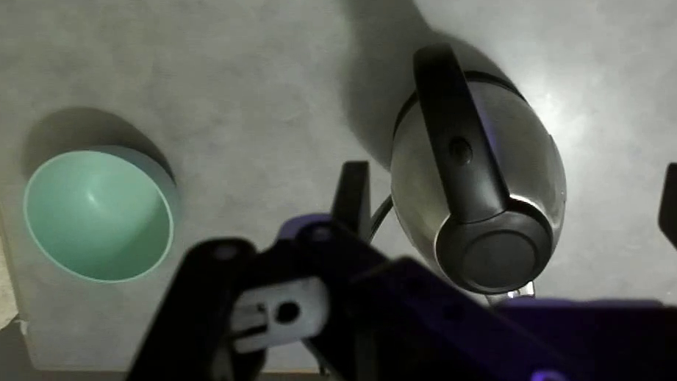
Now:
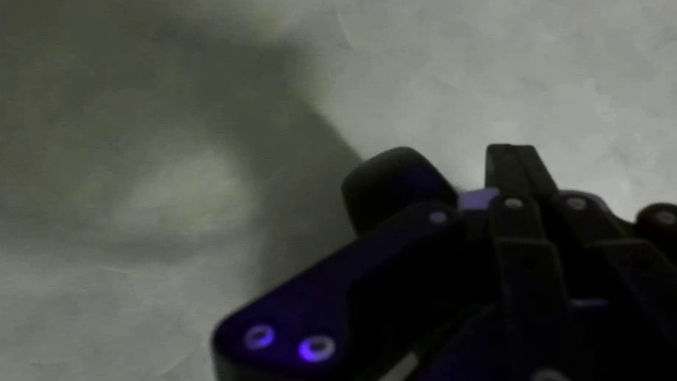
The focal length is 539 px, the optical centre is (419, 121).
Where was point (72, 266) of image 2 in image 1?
[241, 48]
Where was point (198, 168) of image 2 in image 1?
[322, 5]
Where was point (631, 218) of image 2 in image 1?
[593, 99]
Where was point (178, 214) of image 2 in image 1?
[306, 31]
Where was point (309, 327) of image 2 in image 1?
on the gripper
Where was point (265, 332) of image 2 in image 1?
on the gripper
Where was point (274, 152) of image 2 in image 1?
[371, 5]
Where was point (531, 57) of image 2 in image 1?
out of view
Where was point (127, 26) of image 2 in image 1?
out of view
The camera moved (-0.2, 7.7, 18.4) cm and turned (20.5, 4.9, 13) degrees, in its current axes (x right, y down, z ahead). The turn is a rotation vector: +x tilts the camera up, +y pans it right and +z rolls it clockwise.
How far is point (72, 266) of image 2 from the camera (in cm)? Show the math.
In image 1: (241, 48)
Lens distortion: small
Corrected for the turn = (241, 48) rotated by (-20.5, -4.9, -13) degrees = (192, 294)
Parallax in x = 192 − 72 = 120 px
Pixels from centre = 192 − 419 = -227 px
Depth = (focal length × move right − pixels from centre × move ahead) ÷ parallax = (539 × (-0.2) − (-227) × 18.4) ÷ 120 = (-107.8 − (-4176.8)) ÷ 120 = 4069 ÷ 120 = 33.9 cm
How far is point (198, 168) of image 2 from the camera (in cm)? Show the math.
In image 1: (322, 5)
Lens distortion: small
Corrected for the turn = (322, 5) rotated by (-20.5, -4.9, -13) degrees = (272, 229)
Parallax in x = 272 − 198 = 74 px
Pixels from centre = 272 − 419 = -147 px
Depth = (focal length × move right − pixels from centre × move ahead) ÷ parallax = (539 × (-0.2) − (-147) × 18.4) ÷ 74 = (-107.8 − (-2704.8)) ÷ 74 = 2597 ÷ 74 = 35.1 cm
